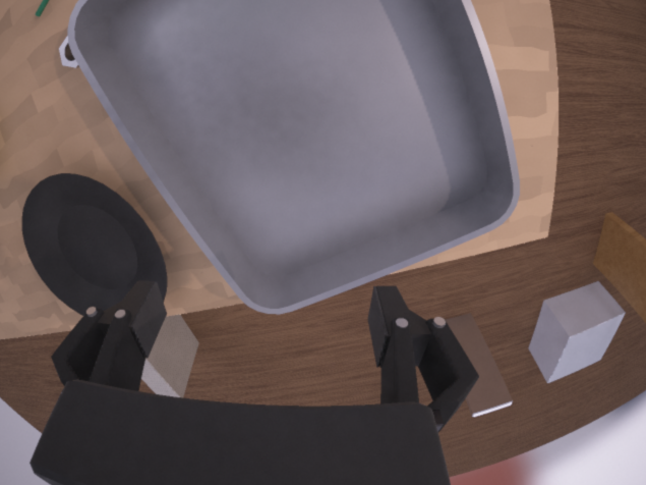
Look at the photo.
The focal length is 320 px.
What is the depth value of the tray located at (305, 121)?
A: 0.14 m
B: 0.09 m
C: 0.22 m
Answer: C
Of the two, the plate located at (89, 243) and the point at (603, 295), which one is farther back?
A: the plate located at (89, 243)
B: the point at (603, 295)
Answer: B
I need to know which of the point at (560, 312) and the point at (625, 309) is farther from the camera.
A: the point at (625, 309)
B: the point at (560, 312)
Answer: A
